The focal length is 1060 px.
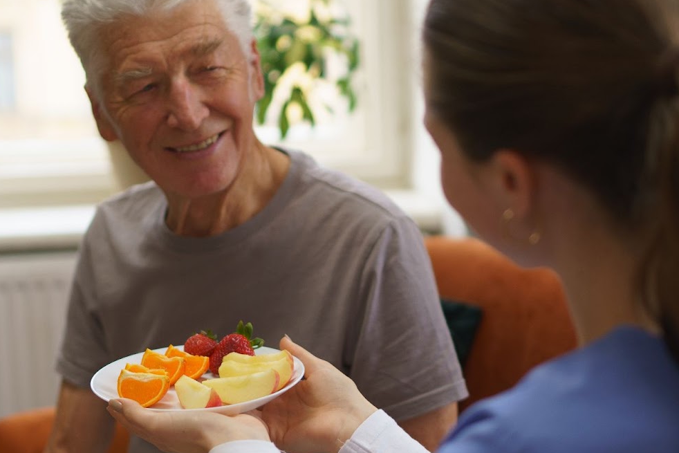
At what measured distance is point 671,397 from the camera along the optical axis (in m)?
0.72

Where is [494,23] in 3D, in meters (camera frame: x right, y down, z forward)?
(0.11, -0.14, 0.76)

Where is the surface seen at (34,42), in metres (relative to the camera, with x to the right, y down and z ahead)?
(-0.81, -0.49, 2.83)

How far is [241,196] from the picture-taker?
4.84 ft

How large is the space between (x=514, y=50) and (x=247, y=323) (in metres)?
0.76

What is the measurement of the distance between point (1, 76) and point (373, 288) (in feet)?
6.01

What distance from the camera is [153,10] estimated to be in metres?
1.38

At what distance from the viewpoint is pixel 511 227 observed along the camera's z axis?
828 millimetres

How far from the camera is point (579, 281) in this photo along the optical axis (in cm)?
81

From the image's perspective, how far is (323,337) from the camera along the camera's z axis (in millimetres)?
1382

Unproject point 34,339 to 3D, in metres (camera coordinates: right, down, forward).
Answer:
(-0.73, 0.27, 2.55)

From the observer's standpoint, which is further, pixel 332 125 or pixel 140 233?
pixel 332 125

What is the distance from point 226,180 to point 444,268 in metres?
0.66

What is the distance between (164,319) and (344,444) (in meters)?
0.45

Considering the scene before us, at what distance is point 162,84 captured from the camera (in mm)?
1427

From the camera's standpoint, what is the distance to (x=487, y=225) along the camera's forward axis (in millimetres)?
846

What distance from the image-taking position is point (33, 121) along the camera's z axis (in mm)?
2886

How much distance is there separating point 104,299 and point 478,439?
36.5 inches

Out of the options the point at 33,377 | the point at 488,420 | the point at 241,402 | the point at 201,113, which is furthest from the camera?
the point at 33,377

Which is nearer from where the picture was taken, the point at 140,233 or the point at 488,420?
the point at 488,420

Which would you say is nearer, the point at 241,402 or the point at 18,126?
the point at 241,402

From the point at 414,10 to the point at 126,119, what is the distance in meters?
1.53

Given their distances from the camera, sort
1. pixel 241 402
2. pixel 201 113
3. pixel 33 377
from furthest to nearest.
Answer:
pixel 33 377 > pixel 201 113 > pixel 241 402
